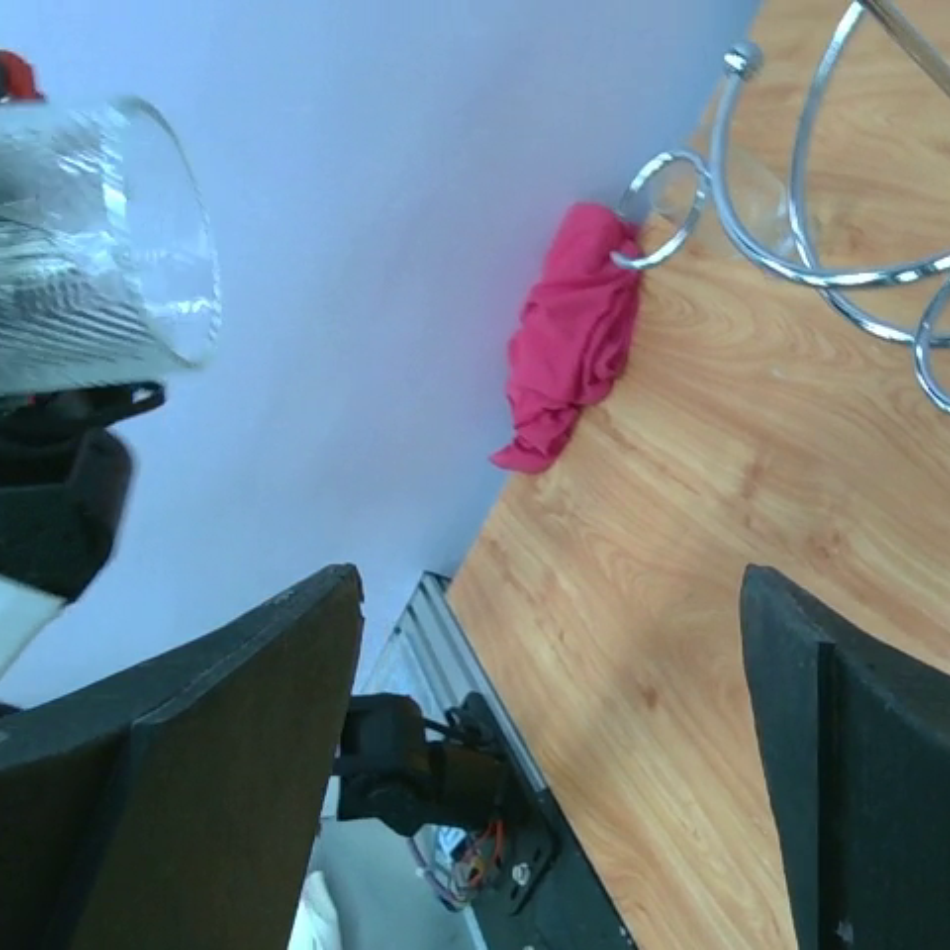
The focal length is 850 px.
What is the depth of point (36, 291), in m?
0.23
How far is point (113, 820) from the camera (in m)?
0.07
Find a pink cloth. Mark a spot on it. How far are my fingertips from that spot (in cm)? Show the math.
Where the fingertips would meet: pixel (547, 582), depth ≈ 14.9 cm
Pink cloth: pixel (569, 347), depth ≈ 79.0 cm
Forward = object depth - fingertip depth = 79.0 - 14.9 = 64.1 cm
Right of the fingertips ≈ -0.6 cm
Down from the fingertips ≈ -13.3 cm
Straight-line distance = √(forward² + right² + down²) = √(64.1² + (-0.6)² + (-13.3)²) = 65.5 cm
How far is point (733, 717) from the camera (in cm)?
52.9
